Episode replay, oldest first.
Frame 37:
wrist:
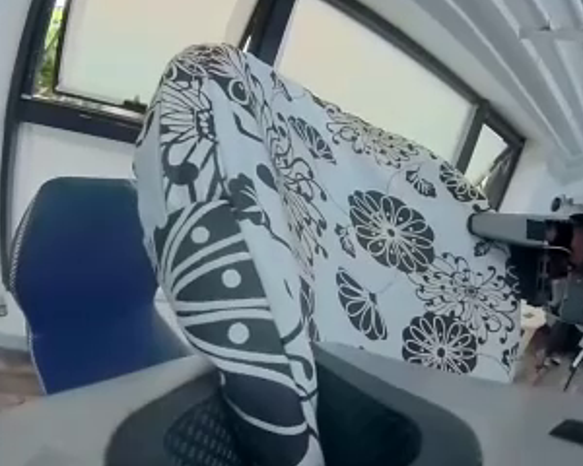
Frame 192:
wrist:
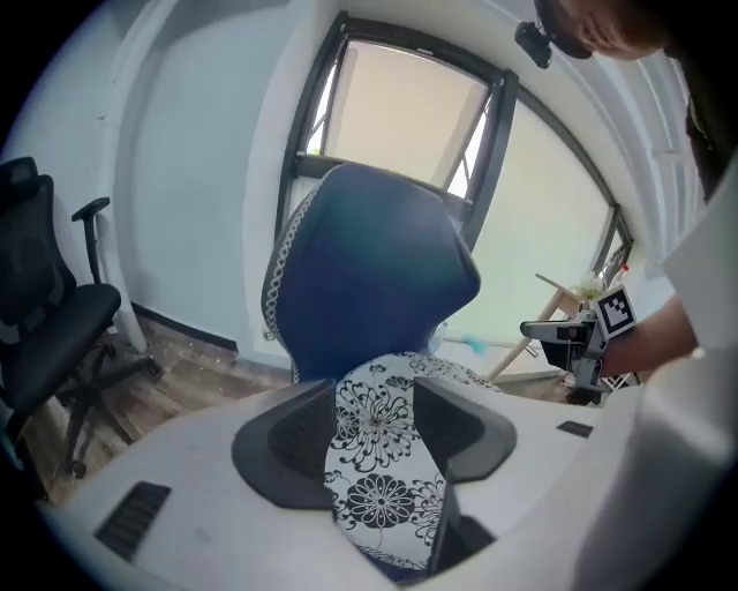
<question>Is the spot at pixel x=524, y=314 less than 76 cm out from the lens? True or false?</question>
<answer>False</answer>
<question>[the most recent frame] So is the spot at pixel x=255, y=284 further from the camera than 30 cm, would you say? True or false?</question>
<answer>True</answer>
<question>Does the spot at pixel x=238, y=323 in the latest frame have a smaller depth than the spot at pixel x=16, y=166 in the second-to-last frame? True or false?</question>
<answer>True</answer>
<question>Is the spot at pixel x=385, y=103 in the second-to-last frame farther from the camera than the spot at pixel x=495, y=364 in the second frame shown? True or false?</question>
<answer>True</answer>
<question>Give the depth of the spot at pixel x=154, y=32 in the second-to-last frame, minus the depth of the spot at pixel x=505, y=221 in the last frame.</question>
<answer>13.6 cm</answer>
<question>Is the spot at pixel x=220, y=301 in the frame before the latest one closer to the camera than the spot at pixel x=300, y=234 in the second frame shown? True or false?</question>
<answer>True</answer>
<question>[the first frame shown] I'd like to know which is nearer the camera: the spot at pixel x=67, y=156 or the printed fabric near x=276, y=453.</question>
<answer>The printed fabric near x=276, y=453</answer>
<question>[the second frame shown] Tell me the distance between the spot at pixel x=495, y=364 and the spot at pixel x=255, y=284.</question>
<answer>146.6 cm</answer>
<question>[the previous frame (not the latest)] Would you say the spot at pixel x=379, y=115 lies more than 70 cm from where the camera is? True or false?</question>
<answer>True</answer>
